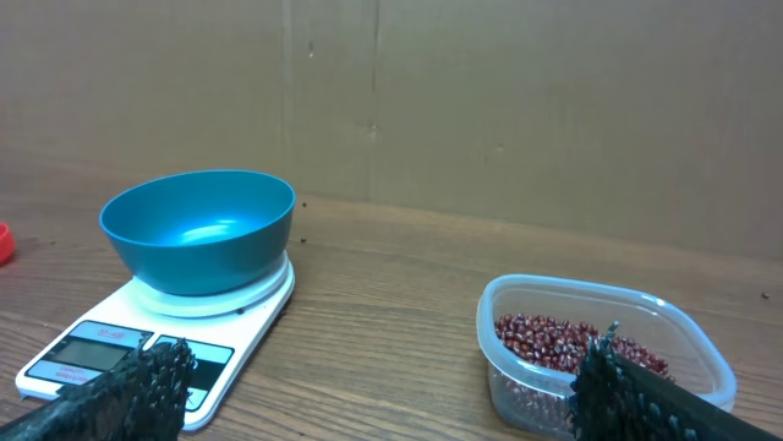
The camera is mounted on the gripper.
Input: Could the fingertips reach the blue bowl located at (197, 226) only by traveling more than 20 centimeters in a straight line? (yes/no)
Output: Yes.
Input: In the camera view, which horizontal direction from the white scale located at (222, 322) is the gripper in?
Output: right
